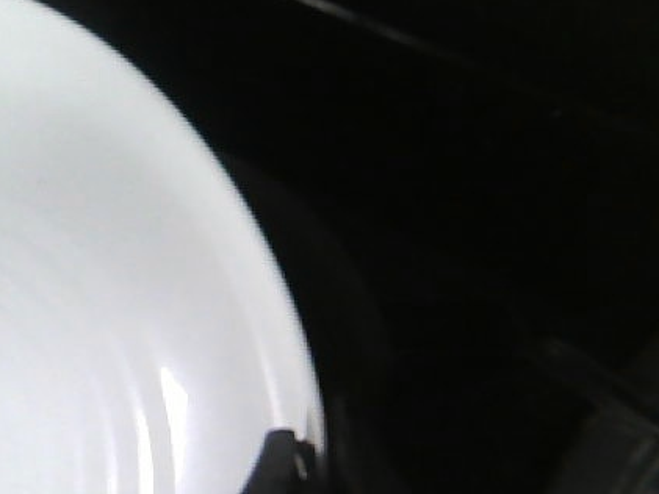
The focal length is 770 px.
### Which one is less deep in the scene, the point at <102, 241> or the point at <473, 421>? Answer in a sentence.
In the depth comparison of the point at <102, 241> and the point at <473, 421>, the closer one is the point at <102, 241>.

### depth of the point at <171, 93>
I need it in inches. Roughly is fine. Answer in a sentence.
The point at <171, 93> sits 7 inches from the camera.

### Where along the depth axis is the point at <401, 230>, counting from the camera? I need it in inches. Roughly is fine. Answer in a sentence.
The estimated depth of the point at <401, 230> from the camera is 7 inches.

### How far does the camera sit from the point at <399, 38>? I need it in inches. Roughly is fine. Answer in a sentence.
Measured from the camera, the point at <399, 38> is 7 inches away.

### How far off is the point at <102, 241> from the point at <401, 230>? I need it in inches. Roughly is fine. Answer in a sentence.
The estimated distance from the point at <102, 241> to the point at <401, 230> is 3 inches.

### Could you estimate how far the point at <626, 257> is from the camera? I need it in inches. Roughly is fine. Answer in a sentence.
The point at <626, 257> appears at a camera distance of 7 inches.

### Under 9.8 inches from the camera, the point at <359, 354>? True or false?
true

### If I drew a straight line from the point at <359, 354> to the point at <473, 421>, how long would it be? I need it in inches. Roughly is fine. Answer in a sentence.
The vector from the point at <359, 354> to the point at <473, 421> has a length of 1 inch.

